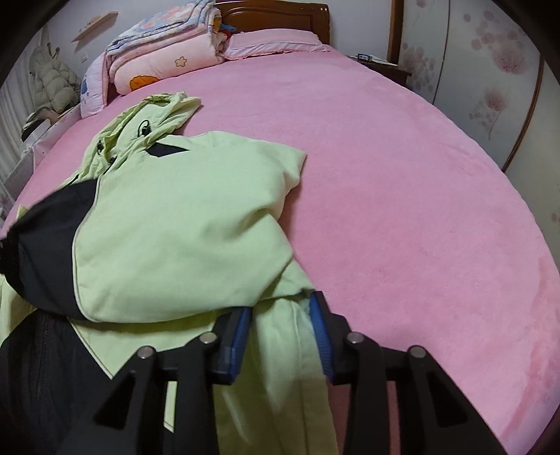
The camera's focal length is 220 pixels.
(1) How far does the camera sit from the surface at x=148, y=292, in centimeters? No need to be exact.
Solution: 10 centimeters
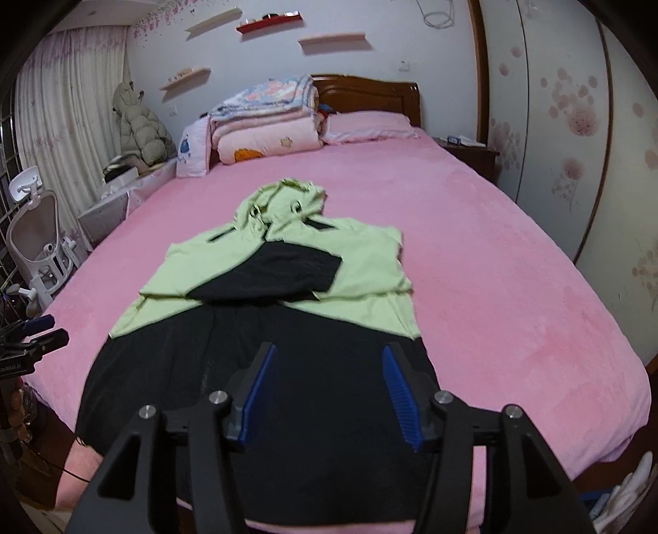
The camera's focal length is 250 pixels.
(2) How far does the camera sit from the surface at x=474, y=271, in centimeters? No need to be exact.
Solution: 39 centimeters
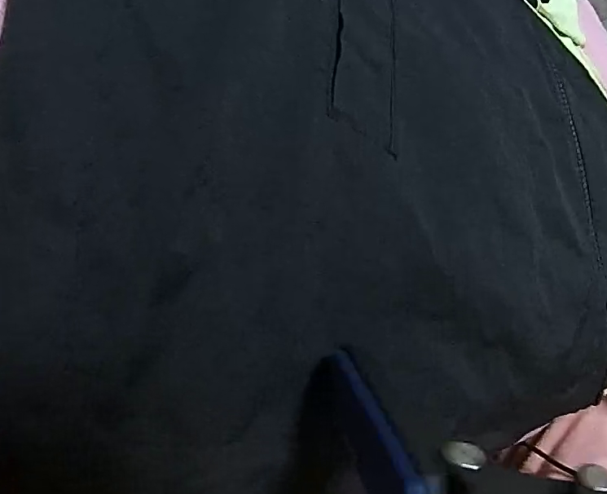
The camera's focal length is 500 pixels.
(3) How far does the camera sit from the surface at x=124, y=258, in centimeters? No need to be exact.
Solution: 9 centimeters
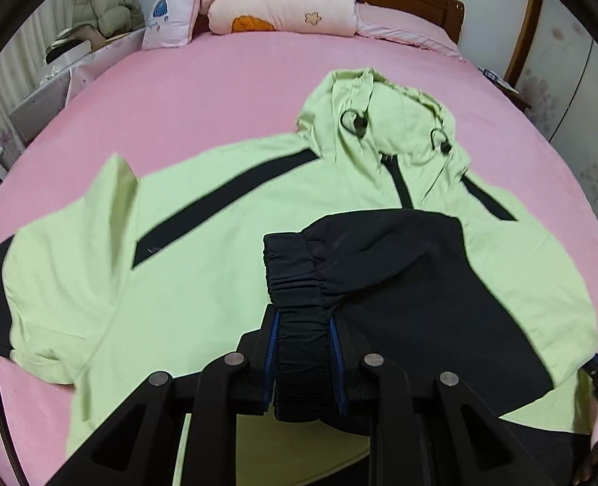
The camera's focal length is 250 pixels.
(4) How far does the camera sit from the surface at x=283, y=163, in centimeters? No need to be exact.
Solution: 24 centimeters
